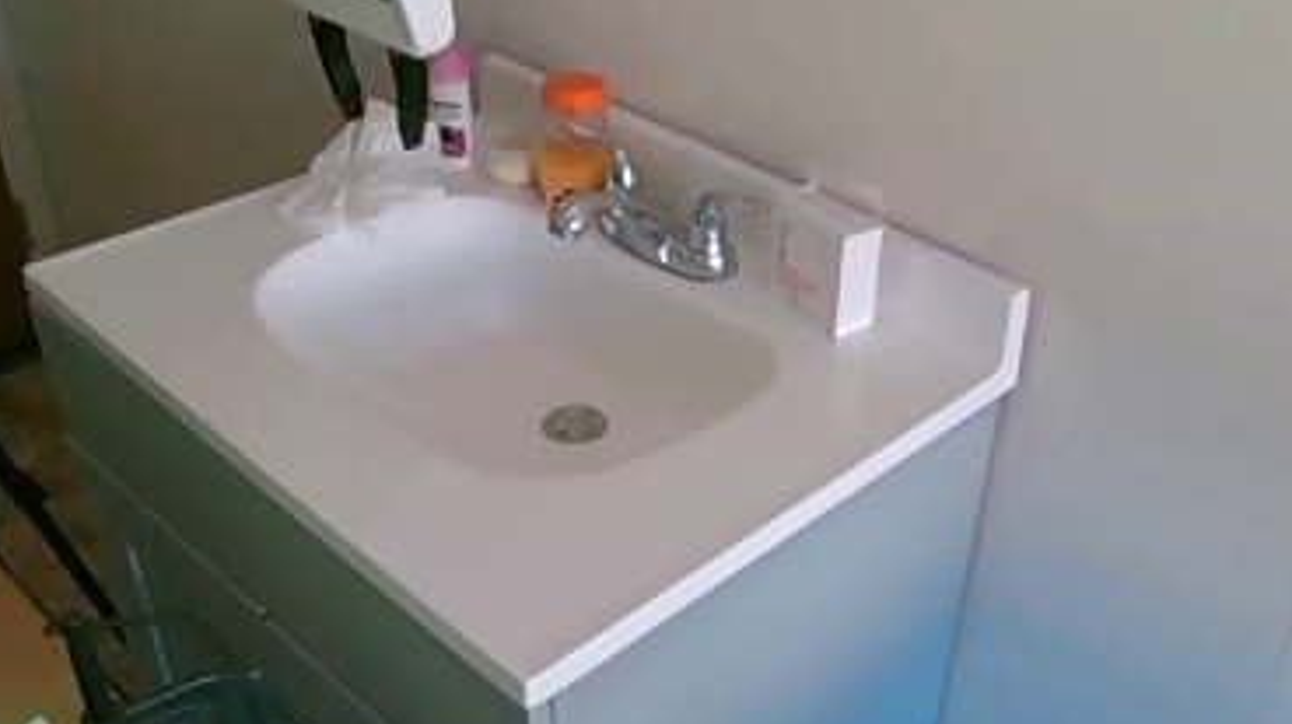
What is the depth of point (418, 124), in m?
1.137
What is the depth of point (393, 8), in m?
1.042
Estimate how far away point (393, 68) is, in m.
1.097
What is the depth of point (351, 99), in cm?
118.7
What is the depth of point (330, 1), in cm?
110.1
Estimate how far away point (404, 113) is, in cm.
112.0
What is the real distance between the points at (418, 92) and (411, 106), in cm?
1.3
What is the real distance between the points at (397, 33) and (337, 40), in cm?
12.3
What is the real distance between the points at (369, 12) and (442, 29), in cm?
6.5
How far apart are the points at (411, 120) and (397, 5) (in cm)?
12.0
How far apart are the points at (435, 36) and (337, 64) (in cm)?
15.3
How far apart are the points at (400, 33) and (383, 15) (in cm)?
2.2
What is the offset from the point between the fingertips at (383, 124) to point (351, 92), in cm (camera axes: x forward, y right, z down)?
1.0, -2.9, -2.9
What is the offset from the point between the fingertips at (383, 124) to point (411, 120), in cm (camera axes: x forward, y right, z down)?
-4.5, 3.4, 0.7
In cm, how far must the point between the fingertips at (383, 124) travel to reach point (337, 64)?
6.1
